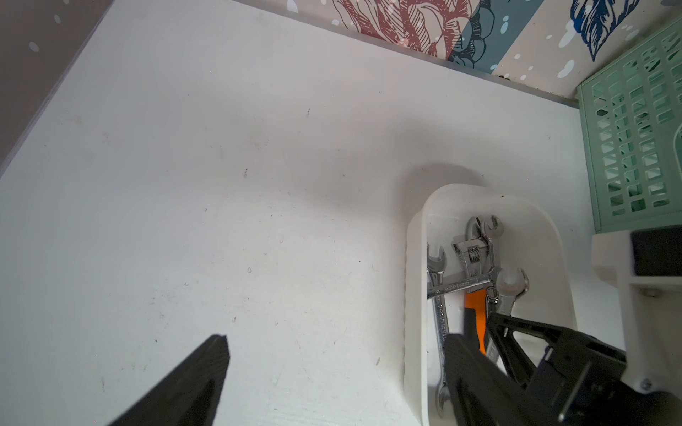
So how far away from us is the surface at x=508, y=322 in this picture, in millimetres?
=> Around 200 millimetres.
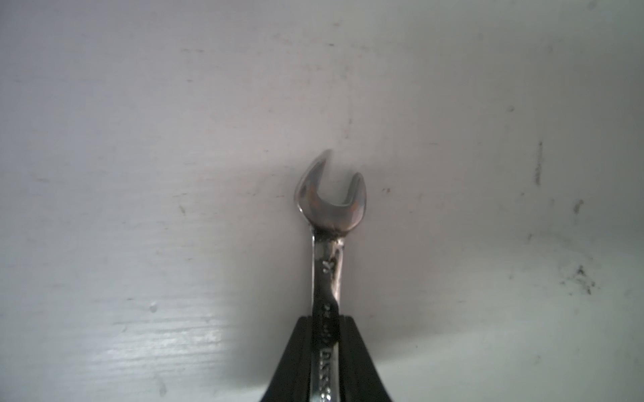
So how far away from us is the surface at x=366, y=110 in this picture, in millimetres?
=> Around 96 millimetres.
